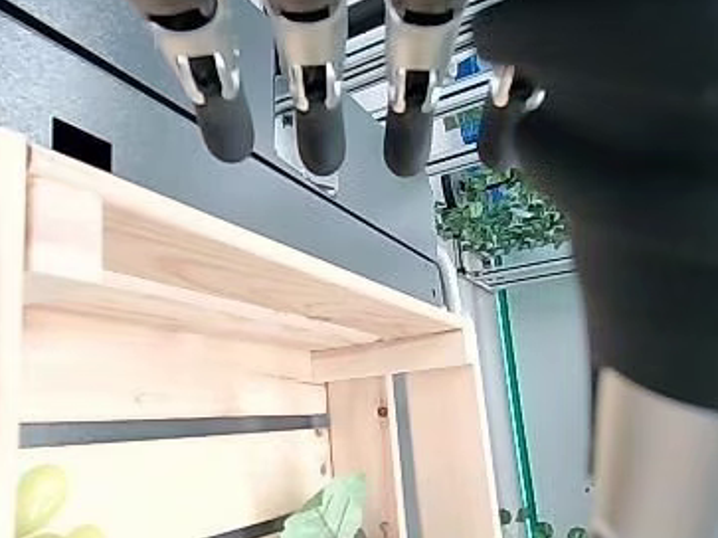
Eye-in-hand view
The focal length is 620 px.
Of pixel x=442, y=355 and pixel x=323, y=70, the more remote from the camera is pixel x=442, y=355.
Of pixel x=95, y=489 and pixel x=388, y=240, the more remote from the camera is pixel x=388, y=240.
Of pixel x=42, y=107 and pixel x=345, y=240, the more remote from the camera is pixel x=345, y=240.
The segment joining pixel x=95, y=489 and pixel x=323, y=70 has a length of 0.24 m.
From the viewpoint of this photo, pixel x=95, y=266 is 0.16 m away.
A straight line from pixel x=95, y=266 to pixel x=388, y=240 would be 0.56 m long.
